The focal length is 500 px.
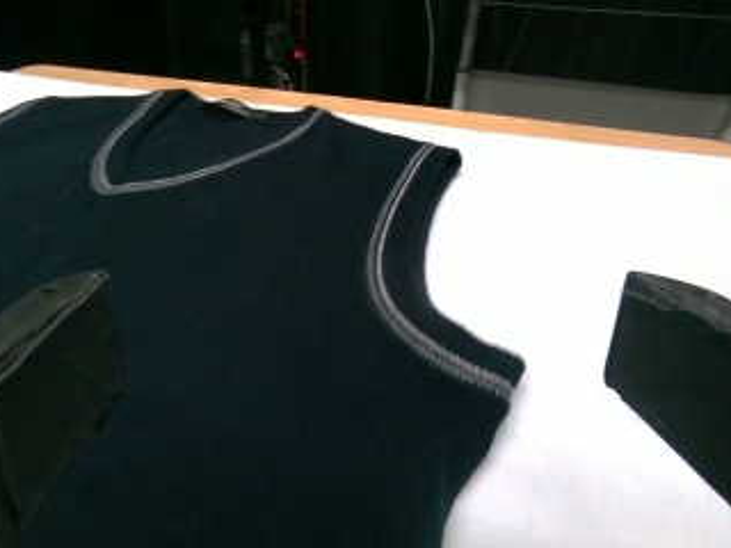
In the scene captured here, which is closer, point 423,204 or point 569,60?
point 423,204

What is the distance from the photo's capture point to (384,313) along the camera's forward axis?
0.689ft

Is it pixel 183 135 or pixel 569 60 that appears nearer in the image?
pixel 183 135

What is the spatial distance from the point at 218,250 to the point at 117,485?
0.125 meters

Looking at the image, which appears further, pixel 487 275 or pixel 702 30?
pixel 702 30

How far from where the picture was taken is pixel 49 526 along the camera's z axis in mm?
136

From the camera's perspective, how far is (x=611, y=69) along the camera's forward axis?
1.589 meters

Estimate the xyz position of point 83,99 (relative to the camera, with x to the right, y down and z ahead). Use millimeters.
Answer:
(-254, -158, 424)

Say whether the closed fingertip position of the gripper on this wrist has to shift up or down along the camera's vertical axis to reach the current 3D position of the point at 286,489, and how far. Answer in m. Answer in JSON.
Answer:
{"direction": "down", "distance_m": 0.059}

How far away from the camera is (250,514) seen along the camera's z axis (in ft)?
0.467

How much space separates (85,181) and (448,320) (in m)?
0.245

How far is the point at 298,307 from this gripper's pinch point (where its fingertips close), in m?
0.104

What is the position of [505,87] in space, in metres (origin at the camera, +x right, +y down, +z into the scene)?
(0.443, -0.594, 1.623)

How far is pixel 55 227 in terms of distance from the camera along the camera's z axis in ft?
0.843

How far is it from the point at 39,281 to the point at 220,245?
0.086 meters

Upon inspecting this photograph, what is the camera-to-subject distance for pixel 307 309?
0.694 feet

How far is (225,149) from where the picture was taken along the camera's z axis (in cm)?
35.0

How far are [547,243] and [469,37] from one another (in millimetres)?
1503

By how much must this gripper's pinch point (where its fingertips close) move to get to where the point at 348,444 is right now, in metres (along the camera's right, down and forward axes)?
(-0.004, 0.049, 0.049)

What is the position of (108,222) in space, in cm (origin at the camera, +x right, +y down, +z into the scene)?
(-14.2, -2.8, 26.2)

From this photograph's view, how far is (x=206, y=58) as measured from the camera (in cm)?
150.5

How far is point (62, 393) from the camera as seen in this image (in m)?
0.067

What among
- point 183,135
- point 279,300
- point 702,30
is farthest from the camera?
point 702,30

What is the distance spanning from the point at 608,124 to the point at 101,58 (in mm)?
1517

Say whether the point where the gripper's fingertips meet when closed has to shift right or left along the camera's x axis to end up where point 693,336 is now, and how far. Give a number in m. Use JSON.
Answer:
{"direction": "right", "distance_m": 0.051}

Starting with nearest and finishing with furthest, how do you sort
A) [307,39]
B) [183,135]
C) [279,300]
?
1. [279,300]
2. [183,135]
3. [307,39]

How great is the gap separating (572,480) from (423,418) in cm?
5.0
